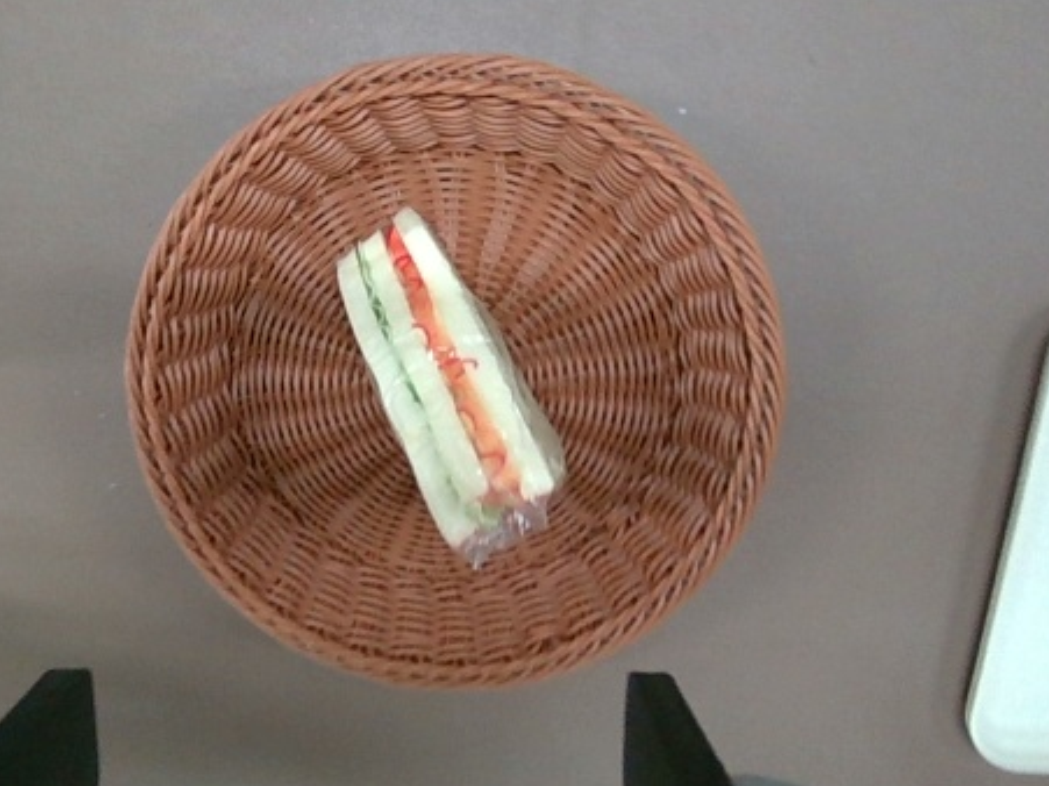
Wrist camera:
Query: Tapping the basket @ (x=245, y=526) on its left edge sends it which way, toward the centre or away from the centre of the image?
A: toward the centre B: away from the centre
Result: A
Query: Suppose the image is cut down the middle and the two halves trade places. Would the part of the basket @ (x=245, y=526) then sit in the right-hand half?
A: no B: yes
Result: B
